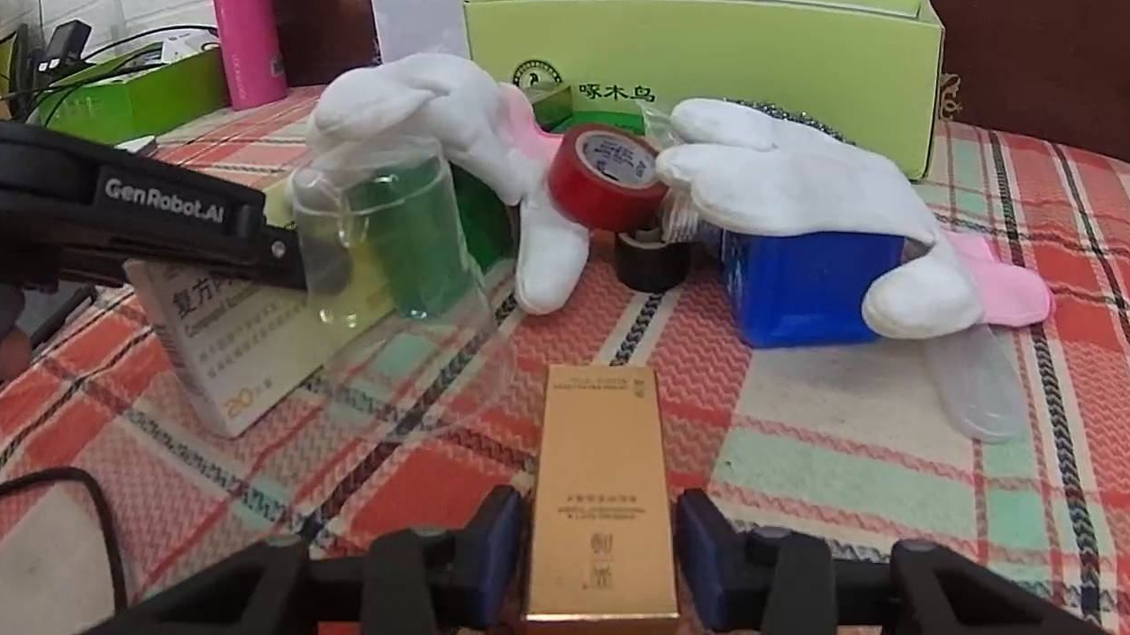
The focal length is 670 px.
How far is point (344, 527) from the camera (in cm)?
16.9
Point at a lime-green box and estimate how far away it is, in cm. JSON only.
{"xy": [842, 54], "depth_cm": 30.0}
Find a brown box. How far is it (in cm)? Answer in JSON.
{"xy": [601, 612], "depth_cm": 11.0}
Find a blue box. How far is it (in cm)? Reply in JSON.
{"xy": [797, 290], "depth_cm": 21.5}
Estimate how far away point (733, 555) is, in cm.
9.9
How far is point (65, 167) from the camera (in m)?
0.10
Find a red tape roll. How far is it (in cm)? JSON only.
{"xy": [601, 172], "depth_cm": 24.9}
